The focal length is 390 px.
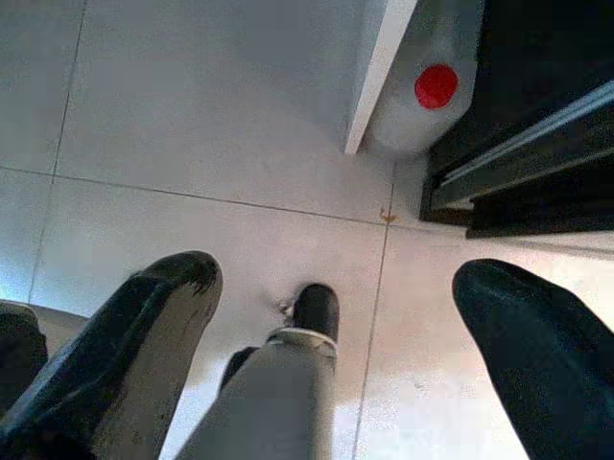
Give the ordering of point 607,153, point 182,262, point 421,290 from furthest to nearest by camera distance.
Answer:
point 421,290 > point 607,153 > point 182,262

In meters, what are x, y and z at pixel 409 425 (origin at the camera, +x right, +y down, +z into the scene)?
(0.167, 0.326, 0.632)

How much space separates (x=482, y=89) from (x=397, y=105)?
96mm

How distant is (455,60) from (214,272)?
44.6cm

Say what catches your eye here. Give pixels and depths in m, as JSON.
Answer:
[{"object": "red cap", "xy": [435, 85], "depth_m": 0.423}]

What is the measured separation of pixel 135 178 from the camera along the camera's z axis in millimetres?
655

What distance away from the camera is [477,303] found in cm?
9.2

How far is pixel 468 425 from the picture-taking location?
631 millimetres

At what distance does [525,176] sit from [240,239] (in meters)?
0.439

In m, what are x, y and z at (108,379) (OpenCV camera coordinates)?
(-0.029, 0.022, 0.056)

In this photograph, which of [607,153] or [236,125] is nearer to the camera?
[607,153]

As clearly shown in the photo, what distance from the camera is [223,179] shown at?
0.645 metres

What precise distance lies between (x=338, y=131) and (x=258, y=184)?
0.517 feet

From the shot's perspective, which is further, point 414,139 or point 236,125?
point 236,125

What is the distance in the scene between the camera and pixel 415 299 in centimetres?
63.3

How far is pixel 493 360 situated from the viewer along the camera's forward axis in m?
0.086

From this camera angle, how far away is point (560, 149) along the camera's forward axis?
27.5 cm

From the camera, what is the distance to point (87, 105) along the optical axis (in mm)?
665
